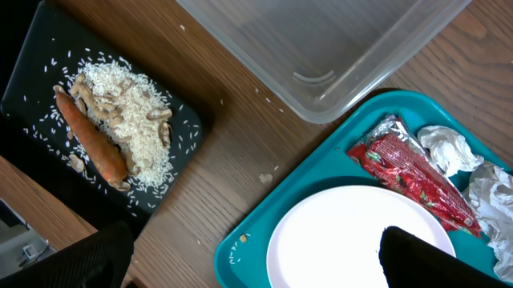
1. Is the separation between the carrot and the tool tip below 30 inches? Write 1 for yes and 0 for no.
1
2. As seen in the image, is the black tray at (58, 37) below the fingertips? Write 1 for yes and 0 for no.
0
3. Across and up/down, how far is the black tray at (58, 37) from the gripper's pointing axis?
9.2 inches left / 2.1 inches up
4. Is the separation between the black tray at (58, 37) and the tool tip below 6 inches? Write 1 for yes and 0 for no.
0
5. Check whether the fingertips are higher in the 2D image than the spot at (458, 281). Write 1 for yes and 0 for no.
1
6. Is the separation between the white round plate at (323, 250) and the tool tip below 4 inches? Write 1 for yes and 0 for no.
0
